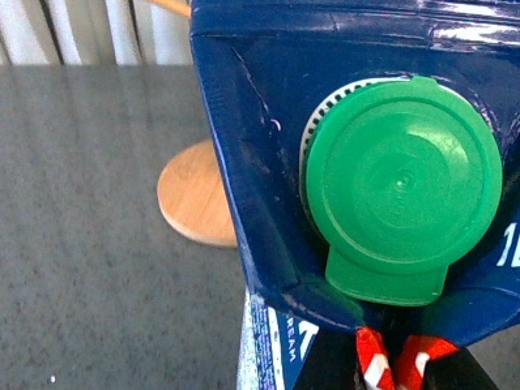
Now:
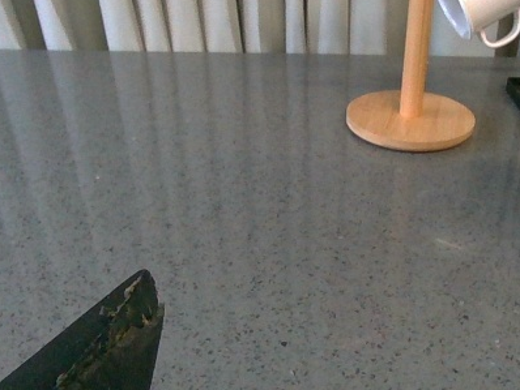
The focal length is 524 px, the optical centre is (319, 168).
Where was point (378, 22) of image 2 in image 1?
hidden
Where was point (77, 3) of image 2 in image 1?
out of view
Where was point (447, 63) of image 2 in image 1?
hidden
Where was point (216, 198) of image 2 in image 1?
out of view
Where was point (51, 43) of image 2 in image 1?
out of view
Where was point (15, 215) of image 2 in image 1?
out of view
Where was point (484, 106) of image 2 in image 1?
hidden
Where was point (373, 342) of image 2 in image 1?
out of view
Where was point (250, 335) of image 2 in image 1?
out of view
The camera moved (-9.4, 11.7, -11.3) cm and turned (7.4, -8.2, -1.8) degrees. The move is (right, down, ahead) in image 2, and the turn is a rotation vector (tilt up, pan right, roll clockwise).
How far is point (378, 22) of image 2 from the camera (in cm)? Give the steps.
Match in image 1: hidden, so can't triangulate
Depth by eye ≈ 70.6 cm
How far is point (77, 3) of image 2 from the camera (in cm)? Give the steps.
Match in image 1: out of view, so can't triangulate
Depth by eye ≈ 72.2 cm
